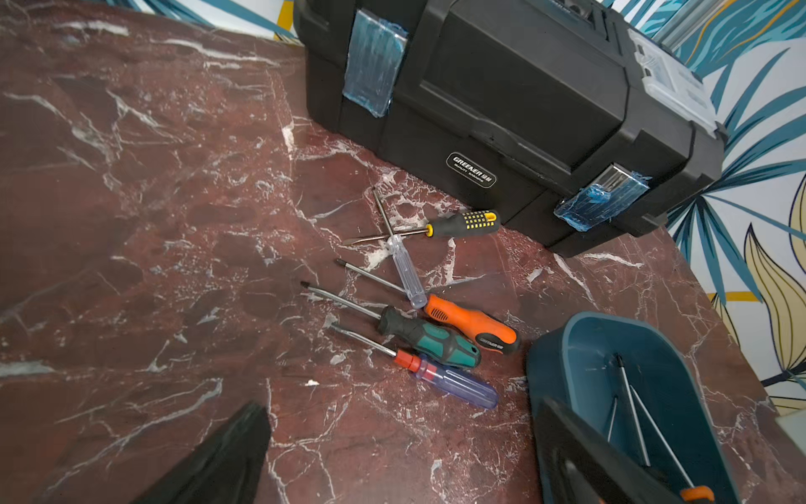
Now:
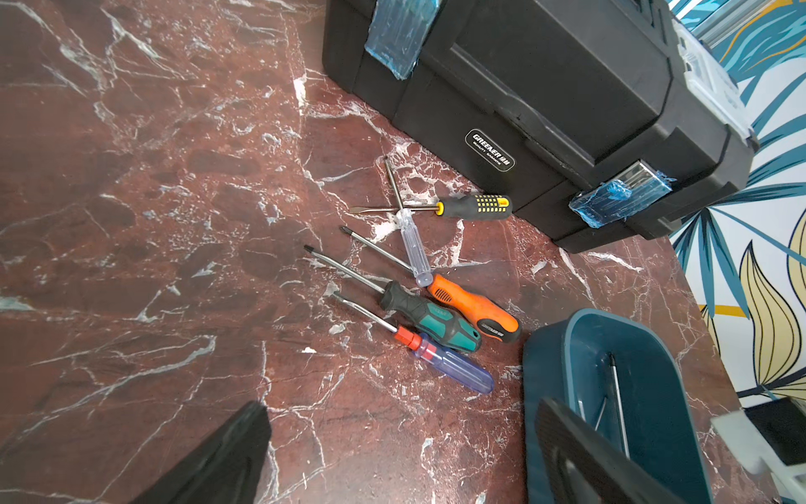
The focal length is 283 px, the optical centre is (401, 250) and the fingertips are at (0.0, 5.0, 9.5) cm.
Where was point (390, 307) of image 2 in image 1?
[387, 332]
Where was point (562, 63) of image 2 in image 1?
[524, 85]
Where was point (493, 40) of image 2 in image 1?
[457, 73]
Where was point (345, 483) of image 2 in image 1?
out of view
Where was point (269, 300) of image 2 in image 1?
[271, 338]
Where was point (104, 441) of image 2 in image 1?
[124, 491]
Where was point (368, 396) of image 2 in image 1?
[373, 422]
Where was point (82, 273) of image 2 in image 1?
[96, 332]
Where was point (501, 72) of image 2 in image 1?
[469, 99]
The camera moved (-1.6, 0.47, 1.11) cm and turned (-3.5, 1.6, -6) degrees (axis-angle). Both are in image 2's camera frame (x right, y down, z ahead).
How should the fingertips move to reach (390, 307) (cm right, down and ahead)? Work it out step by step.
In image 1: (387, 332)
Lens distortion: small
Corrected for the turn = (387, 332) rotated by (3.5, -1.6, 6) degrees = (372, 311)
Shift in x = 372 - 390 = -18 px
Pixels from centre = 372 - 401 = -29 px
Depth = (focal length * move right - pixels from centre * move ahead) / shift = (283 * (-1.6) - (-29) * 1.11) / (-18) = (-452.8 - (-32.19)) / (-18) = -420.61 / (-18) = 23.4 cm
Right of the camera ≈ -1.0 cm
Down from the camera ≈ 4.4 cm
Offset = (right, down, depth) - fingertips = (-1.0, 4.4, 23.4) - (0.0, 5.0, 9.5) = (-1.0, -0.6, 13.9) cm
If I closed now, would that point be between the fingertips? no
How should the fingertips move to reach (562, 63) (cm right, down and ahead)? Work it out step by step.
In image 1: (524, 85)
Lens distortion: small, but non-square pixels can throw off triangulation
Depth ≈ 22.0 cm
Right of the camera ≈ 12.6 cm
Down from the camera ≈ -13.7 cm
Offset = (right, down, depth) - fingertips = (12.6, -13.7, 22.0) - (0.0, 5.0, 9.5) = (12.6, -18.7, 12.5) cm
If I closed now, would that point be between the fingertips? no
